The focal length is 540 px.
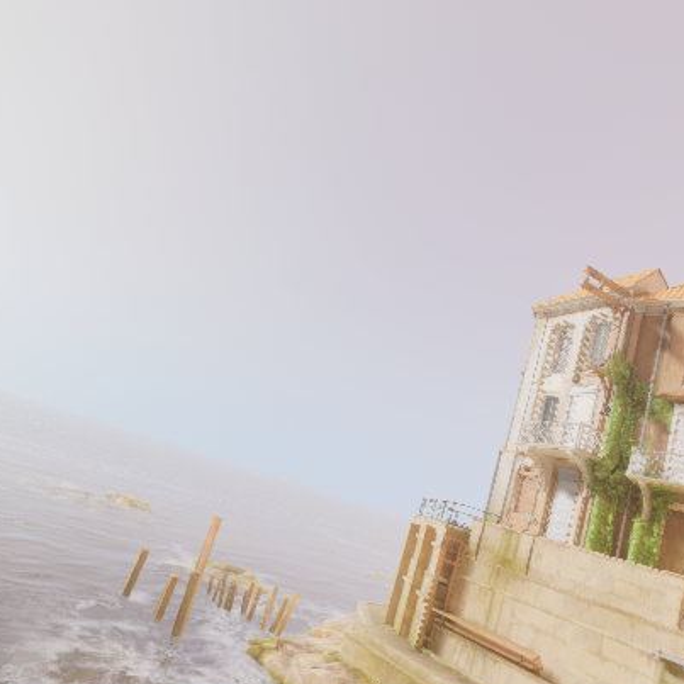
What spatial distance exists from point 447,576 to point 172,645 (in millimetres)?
12205

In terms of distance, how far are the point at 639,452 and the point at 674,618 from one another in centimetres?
784

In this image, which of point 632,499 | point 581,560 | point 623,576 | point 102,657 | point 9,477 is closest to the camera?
point 623,576

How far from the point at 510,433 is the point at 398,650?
534 inches

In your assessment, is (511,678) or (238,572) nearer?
(511,678)

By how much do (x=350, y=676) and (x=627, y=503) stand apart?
1323 cm

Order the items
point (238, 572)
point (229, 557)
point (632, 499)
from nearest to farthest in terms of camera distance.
point (632, 499) → point (238, 572) → point (229, 557)

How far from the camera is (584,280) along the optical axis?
24629 mm

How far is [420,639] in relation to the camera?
824 inches

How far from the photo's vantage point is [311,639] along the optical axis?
25.2 metres

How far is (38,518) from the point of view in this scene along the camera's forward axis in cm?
4160

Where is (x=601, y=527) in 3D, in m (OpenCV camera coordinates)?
(10.96, 7.91, 22.43)

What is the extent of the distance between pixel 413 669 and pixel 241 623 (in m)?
12.9

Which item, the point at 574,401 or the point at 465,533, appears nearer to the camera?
the point at 465,533

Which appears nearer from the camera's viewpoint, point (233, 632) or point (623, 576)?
point (623, 576)

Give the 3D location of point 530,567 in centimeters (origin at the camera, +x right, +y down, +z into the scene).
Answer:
(699, 845, 1960)

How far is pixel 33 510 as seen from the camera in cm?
4416

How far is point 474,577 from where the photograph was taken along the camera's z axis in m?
21.1

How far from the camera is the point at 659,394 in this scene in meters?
23.1

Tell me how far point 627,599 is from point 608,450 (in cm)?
817

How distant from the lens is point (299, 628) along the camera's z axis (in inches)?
1311

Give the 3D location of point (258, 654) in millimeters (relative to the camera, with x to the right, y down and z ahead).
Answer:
(-3550, 13442, 22337)

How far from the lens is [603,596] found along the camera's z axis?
56.7 ft
